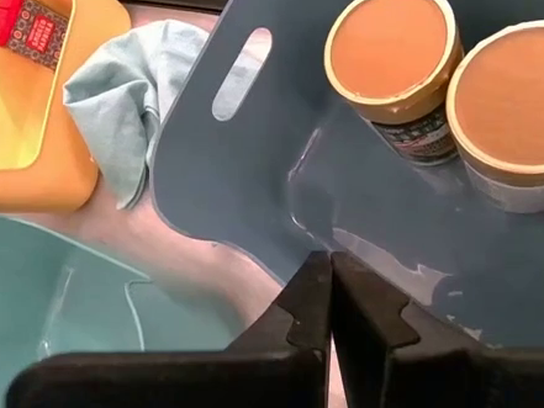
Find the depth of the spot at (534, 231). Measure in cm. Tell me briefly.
Estimated at 22.3 centimeters.

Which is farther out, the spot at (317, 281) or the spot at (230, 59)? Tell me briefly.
Farther: the spot at (230, 59)

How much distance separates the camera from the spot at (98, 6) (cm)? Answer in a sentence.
The camera is 38.7 centimeters from the spot at (98, 6).

